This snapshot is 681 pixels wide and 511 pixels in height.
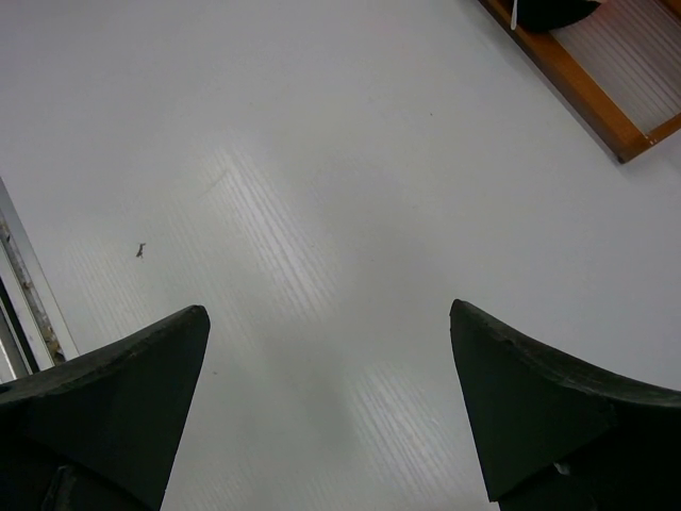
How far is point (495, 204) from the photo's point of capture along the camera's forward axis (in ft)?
1.219

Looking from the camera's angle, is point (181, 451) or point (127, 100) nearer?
point (181, 451)

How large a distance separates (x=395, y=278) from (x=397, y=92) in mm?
183

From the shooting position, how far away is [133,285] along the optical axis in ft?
1.065

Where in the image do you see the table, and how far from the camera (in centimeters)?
[330,320], 32.9 centimeters

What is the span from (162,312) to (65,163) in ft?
0.516

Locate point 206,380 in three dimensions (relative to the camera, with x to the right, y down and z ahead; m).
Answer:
(-0.100, 0.090, 0.309)

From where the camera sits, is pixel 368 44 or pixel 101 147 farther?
pixel 368 44

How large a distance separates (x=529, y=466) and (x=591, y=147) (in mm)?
399

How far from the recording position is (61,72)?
37.6 centimetres

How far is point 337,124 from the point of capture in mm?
383

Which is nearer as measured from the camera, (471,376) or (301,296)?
(471,376)

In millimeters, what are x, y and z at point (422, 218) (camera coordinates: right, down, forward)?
(69, -34, 362)

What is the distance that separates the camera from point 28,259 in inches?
12.80

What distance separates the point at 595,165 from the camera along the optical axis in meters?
0.392

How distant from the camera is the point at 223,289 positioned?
330 mm

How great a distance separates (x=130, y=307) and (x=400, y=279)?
0.695ft

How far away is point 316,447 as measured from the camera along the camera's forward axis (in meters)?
0.301
